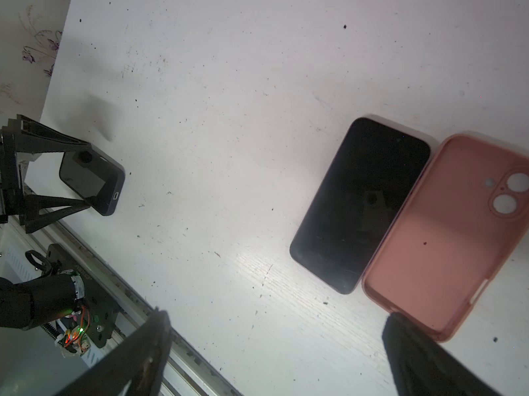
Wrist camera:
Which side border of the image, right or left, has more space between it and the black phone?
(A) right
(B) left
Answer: (B)
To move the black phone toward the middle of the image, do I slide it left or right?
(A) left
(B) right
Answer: (A)
